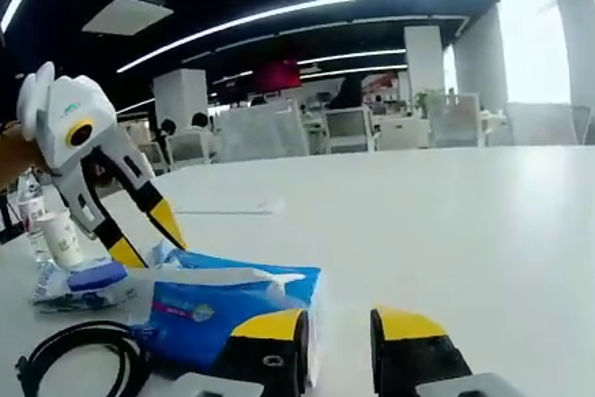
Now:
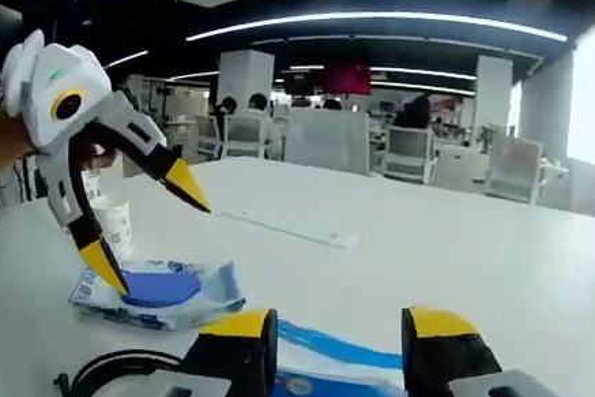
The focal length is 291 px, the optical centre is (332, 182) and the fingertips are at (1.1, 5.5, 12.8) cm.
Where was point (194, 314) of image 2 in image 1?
[128, 287]
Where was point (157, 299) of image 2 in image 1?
[97, 281]
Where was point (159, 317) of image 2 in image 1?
[99, 293]
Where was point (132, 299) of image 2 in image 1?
[76, 286]
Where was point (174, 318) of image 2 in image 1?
[111, 293]
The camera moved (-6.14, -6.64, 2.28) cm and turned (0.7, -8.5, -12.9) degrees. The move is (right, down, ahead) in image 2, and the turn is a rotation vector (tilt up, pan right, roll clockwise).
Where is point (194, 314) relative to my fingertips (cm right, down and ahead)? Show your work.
Same point in image 1: (128, 287)
Lens distortion: too large to triangulate
Depth by eye ≈ 24.0 cm
Right of the camera ≈ -13.7 cm
Down from the camera ≈ 12.9 cm
Offset = (right, down, depth) − fingertips = (-13.7, 12.9, 24.0) − (1.1, 5.5, 12.8) = (-14.8, 7.4, 11.2) cm
Between the fingers? no
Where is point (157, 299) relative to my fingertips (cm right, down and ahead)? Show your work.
Same point in image 1: (97, 281)
Lens distortion: too large to triangulate
Depth by eye ≈ 24.7 cm
Right of the camera ≈ -18.6 cm
Down from the camera ≈ 12.3 cm
Offset = (right, down, depth) − fingertips = (-18.6, 12.3, 24.7) − (1.1, 5.5, 12.8) = (-19.7, 6.8, 11.9) cm
Between the fingers? no
